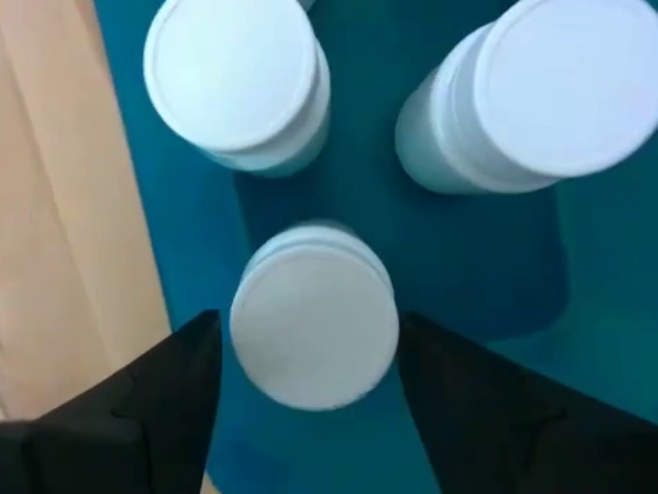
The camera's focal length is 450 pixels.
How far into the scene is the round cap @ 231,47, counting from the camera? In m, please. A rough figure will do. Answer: Estimated at 0.09 m.
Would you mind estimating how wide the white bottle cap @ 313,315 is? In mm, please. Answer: Maybe 34 mm.
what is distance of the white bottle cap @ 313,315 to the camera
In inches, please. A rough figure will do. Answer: The white bottle cap @ 313,315 sits about 4 in away.
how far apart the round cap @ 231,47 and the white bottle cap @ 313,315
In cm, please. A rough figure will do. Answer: Looks like 6 cm.
